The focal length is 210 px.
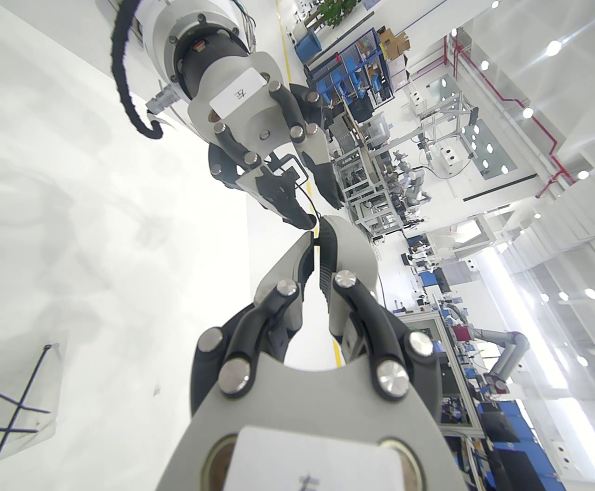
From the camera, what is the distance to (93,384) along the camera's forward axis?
0.811 ft

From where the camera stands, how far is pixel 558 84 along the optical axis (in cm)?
408.4

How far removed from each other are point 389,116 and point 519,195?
4.42 metres

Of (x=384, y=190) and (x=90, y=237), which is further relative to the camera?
(x=384, y=190)

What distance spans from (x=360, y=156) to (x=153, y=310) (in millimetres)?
4159

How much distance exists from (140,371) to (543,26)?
721.5cm

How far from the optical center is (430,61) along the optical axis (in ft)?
22.79

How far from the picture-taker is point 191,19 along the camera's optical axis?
14.8 cm

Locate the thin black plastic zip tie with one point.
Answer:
[304,191]

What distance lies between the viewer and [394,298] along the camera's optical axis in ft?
16.24

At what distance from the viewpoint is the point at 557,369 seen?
539.2cm

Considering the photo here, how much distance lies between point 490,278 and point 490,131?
445.6 centimetres

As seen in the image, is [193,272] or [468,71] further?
[468,71]

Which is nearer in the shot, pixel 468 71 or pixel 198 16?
pixel 198 16

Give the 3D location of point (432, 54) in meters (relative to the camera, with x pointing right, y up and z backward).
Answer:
(3.876, 5.829, -6.893)

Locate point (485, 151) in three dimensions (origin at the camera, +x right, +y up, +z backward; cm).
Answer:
(503.1, 232.4, -614.7)

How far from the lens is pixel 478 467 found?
2.12 meters

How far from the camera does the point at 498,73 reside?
5553 mm
